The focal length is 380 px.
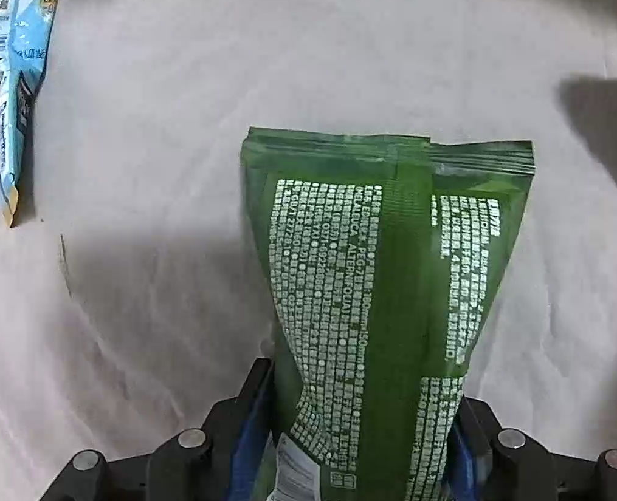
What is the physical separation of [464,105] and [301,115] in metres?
0.05

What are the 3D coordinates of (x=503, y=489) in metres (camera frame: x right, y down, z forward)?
(0.037, 0.047, 0.055)

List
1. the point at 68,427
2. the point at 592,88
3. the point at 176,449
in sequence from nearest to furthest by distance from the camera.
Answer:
1. the point at 176,449
2. the point at 592,88
3. the point at 68,427

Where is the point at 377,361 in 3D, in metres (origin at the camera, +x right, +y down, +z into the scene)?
(0.015, 0.024, 0.078)

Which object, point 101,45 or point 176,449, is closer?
point 176,449

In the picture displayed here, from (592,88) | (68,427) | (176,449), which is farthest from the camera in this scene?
(68,427)

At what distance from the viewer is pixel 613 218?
0.10 meters

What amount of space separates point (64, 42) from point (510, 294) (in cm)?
18.7

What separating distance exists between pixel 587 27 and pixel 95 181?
0.18 metres

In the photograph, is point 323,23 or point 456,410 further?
point 323,23

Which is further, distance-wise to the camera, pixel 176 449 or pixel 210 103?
pixel 210 103

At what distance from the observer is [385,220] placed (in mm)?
83

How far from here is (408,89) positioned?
0.325 feet

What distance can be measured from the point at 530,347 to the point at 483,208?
54mm

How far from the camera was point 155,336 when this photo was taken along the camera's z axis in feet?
0.37

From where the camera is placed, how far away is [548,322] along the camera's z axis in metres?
0.10

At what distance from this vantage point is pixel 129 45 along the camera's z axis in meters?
0.11

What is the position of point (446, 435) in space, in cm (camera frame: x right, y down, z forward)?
(3.1, 4.3, 7.5)

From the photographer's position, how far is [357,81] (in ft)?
0.33

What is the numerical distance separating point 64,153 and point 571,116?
0.17 meters

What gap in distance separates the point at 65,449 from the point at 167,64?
0.16m

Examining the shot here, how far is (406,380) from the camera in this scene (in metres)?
0.08

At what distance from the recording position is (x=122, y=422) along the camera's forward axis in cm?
11.6
